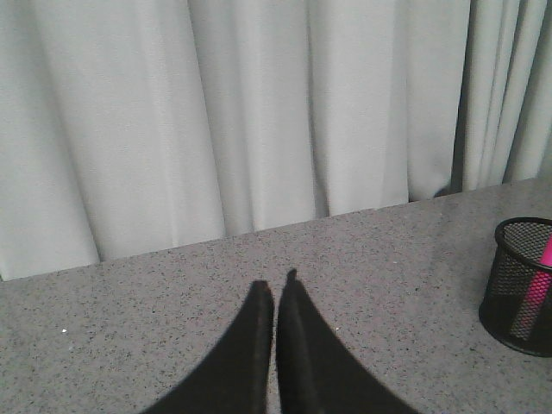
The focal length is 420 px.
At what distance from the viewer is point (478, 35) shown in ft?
1.942

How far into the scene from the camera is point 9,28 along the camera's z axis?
398 mm

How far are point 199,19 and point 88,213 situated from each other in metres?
0.264

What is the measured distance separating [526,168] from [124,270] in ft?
2.128

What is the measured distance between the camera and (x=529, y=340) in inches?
15.04

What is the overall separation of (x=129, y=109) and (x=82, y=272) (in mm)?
199

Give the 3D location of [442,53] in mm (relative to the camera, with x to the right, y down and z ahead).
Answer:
(230, -189, 593)

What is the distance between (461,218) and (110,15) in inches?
19.84

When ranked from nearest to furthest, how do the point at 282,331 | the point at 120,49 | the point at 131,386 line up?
the point at 282,331, the point at 131,386, the point at 120,49

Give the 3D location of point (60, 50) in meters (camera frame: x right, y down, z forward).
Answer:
(-0.224, -0.145, 0.446)

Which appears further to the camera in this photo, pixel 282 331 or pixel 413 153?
pixel 413 153

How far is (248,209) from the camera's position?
58.5cm

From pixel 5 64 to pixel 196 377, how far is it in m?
0.436

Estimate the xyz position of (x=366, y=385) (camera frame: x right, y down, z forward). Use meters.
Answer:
(0.014, 0.031, 0.068)

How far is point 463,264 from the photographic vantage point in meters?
0.506

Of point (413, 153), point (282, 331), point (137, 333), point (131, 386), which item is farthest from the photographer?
point (413, 153)

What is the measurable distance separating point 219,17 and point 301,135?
176 millimetres

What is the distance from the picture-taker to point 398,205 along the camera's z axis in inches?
24.91

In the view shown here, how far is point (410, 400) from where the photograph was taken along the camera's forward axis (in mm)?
349

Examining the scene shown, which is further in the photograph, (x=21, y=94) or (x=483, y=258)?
(x=483, y=258)

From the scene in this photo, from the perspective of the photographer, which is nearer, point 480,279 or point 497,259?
point 497,259

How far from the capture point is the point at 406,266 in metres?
0.503

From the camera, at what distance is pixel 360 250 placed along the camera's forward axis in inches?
21.02
